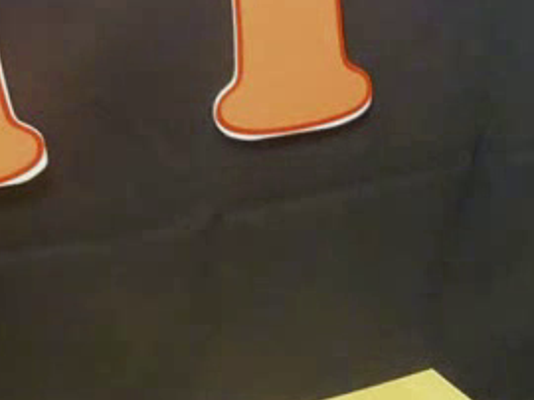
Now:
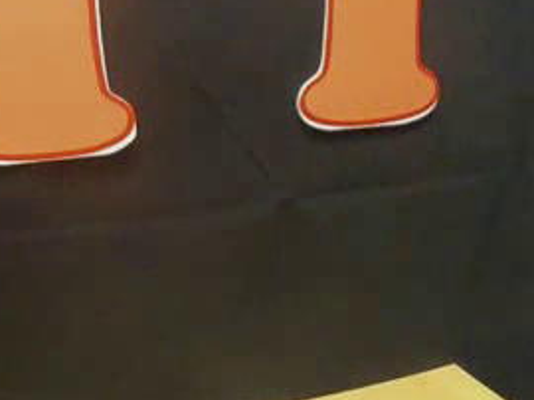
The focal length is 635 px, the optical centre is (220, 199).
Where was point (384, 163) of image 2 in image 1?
[321, 168]
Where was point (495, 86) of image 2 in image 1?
[441, 76]
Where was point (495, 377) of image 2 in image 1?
[470, 382]
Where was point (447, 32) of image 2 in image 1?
[380, 25]
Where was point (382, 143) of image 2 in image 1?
[316, 148]
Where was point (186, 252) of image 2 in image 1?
[120, 273]
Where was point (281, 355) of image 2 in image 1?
[236, 369]
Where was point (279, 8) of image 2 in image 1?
[185, 19]
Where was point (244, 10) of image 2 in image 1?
[148, 25]
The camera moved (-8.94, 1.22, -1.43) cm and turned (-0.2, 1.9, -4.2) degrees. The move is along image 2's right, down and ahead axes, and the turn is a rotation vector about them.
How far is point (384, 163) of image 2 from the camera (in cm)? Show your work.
Same point in image 1: (321, 168)
Lens distortion: too large to triangulate
Depth ≈ 64.1 cm
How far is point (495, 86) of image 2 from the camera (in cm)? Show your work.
Same point in image 1: (441, 76)
Lens distortion: too large to triangulate
Depth ≈ 65.6 cm
